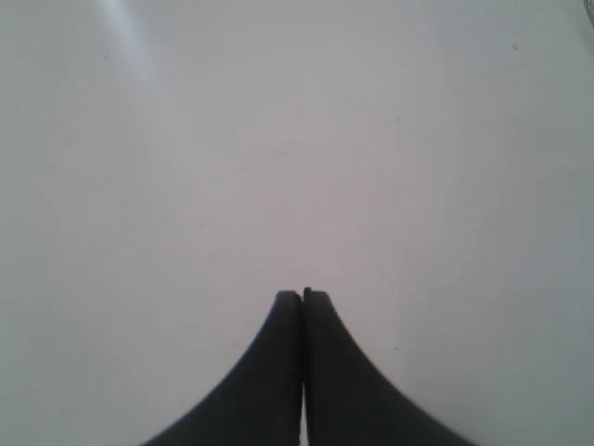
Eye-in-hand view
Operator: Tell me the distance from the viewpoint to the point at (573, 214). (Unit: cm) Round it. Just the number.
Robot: 25
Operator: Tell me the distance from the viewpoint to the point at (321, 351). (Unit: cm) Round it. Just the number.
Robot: 9
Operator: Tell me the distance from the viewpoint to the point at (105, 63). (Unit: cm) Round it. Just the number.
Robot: 42
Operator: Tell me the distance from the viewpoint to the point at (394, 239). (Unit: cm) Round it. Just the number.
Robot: 25
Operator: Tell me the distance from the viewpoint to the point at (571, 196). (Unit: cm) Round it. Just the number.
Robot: 26
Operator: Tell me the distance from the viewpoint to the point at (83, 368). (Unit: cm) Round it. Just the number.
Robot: 23
